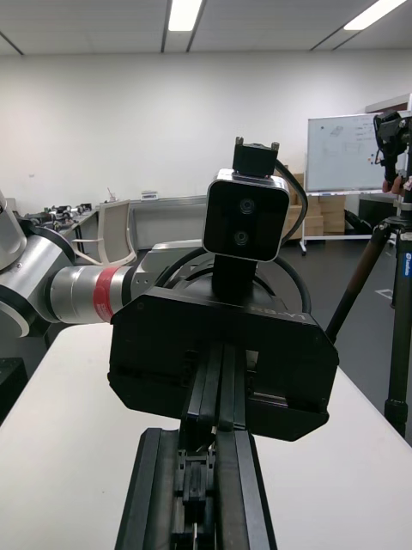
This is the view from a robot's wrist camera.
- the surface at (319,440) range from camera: 1.9 feet.
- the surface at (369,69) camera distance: 16.6 feet.
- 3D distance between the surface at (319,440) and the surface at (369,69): 20.0 feet.
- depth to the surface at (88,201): 16.7 feet.
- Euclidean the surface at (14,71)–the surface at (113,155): 5.6 feet.
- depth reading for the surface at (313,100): 16.7 feet.
